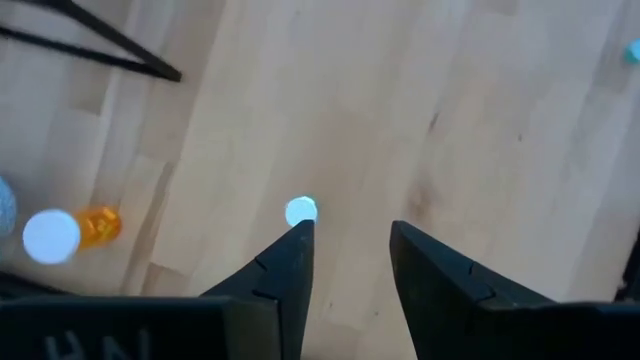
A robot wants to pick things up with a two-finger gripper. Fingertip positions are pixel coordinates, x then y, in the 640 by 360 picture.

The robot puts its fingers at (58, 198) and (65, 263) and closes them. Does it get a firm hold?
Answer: Yes

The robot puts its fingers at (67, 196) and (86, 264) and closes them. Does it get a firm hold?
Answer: Yes

